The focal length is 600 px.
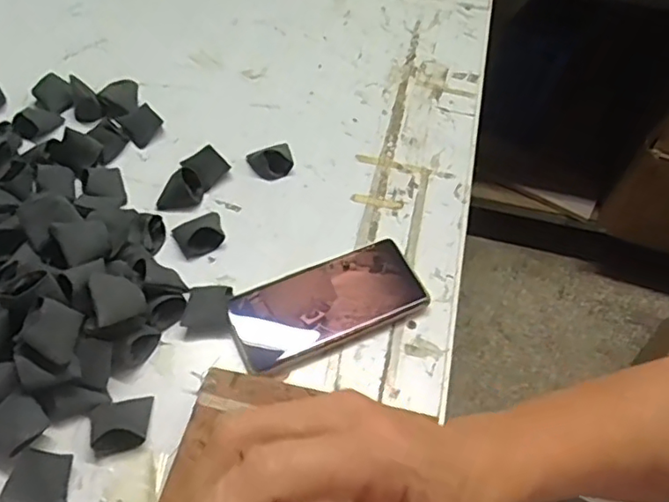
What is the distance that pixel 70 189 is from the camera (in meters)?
0.570

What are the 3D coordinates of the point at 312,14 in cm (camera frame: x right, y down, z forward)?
(-2.7, -30.0, 75.8)

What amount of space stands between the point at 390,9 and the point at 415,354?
1.617ft

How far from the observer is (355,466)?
0.631 feet

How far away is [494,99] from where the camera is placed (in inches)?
50.98

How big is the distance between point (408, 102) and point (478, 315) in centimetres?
81.5

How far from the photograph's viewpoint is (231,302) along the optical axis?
1.642 ft

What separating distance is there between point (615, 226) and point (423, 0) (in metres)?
0.778

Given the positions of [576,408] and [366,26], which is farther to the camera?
[366,26]

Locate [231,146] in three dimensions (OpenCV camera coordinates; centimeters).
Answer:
(-10.5, -10.8, 62.2)

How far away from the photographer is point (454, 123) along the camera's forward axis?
65.7 cm

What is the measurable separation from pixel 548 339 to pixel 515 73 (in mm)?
600

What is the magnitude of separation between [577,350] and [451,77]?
88.0 centimetres

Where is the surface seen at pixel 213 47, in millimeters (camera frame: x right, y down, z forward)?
(-145, -245, 723)

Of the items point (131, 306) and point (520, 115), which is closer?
point (131, 306)

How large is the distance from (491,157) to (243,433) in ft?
4.454

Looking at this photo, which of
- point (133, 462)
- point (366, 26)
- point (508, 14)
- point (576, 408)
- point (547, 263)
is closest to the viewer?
point (576, 408)

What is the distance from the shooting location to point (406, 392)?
471mm

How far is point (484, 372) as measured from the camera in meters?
1.306

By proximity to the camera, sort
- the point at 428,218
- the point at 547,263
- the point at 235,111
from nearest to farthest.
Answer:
the point at 428,218
the point at 235,111
the point at 547,263

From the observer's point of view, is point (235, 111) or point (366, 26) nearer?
point (235, 111)

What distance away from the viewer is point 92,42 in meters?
0.710

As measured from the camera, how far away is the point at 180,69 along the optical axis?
2.255 feet
